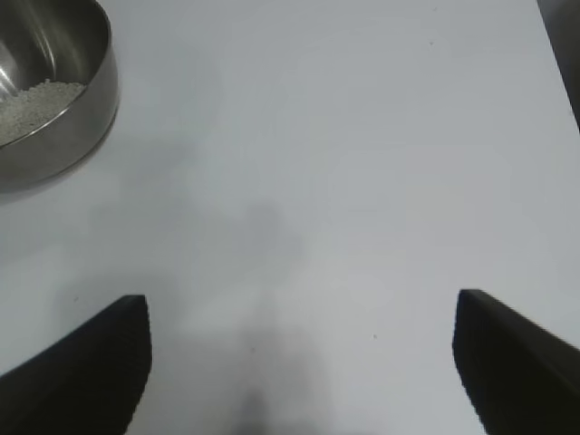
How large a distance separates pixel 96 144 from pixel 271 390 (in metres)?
0.258

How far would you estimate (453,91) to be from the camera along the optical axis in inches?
17.19

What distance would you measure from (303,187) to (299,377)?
0.148m

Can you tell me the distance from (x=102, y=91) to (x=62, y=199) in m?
0.093

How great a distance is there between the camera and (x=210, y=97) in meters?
0.435

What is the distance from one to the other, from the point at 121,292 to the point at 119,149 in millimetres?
132

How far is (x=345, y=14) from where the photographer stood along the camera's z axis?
0.505 metres

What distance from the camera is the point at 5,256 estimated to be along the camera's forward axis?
0.346 meters

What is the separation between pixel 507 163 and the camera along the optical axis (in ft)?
1.276

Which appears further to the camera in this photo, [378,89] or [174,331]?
[378,89]

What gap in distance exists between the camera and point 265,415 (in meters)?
0.287

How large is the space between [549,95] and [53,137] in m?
0.422

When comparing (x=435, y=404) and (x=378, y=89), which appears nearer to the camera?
(x=435, y=404)

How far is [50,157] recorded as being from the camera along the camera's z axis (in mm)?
340

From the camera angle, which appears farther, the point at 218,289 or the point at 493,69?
the point at 493,69

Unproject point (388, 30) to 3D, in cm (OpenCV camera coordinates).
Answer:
(10.0, -18.5, 48.9)

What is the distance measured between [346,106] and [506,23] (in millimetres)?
214

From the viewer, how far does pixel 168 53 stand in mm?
469

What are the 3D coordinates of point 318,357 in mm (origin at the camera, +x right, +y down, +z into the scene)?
(17, 99, 306)

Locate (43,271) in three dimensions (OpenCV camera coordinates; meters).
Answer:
(-0.181, 0.046, 0.339)

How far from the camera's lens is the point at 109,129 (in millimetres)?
416
